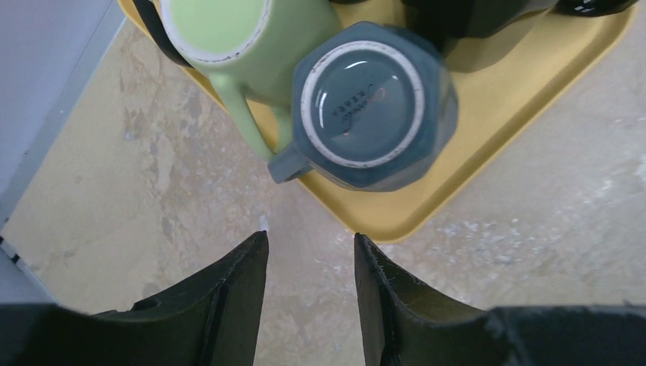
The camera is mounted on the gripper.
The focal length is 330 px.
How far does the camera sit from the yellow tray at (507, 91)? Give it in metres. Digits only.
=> 0.207
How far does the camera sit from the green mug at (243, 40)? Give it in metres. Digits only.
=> 0.141
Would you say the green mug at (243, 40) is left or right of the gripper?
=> left
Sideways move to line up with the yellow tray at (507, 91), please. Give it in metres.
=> right: 0.123
